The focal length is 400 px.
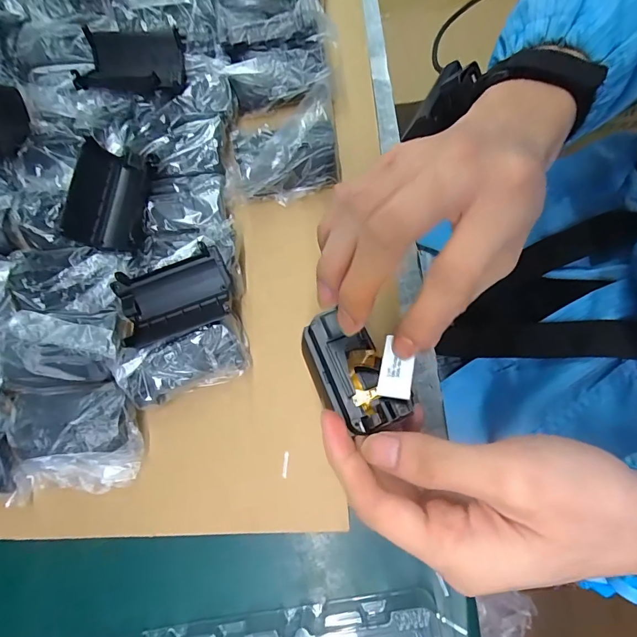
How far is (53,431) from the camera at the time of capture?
24.0cm

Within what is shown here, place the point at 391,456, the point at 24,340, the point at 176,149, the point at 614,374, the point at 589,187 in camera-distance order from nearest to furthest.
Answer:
1. the point at 391,456
2. the point at 24,340
3. the point at 176,149
4. the point at 614,374
5. the point at 589,187

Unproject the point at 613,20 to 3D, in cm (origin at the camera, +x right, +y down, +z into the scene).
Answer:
(16.5, -16.6, 22.2)

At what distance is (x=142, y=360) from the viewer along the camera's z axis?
245 mm

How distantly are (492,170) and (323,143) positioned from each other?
146 millimetres

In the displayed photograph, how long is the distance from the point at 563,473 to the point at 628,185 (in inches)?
12.22

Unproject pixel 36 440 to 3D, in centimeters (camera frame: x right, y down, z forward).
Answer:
(-16.9, 7.3, 23.8)

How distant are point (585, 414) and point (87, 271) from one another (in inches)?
15.27

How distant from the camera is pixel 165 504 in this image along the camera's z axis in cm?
25.1

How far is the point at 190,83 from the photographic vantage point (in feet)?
0.946

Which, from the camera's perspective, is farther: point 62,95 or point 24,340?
point 62,95

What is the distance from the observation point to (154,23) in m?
0.286

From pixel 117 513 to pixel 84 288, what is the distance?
0.145 m

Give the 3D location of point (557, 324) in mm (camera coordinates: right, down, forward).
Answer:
(201, 5, 334)

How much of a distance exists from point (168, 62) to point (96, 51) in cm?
5.6

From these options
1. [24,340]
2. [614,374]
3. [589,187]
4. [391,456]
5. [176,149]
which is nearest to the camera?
[391,456]

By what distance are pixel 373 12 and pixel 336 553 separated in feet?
1.363

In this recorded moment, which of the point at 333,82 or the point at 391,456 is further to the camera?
the point at 333,82

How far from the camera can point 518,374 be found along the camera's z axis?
0.363m

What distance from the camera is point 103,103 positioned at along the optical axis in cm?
28.5

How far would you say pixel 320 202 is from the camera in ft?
0.962

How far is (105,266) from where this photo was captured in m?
0.263
